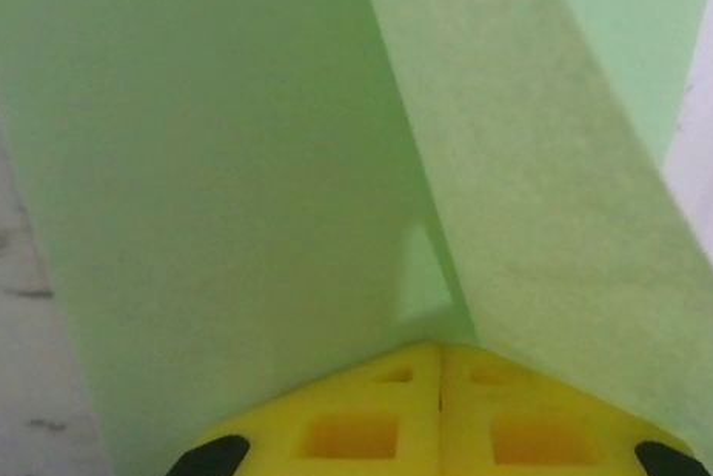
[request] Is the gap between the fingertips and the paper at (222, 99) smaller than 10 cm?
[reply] yep
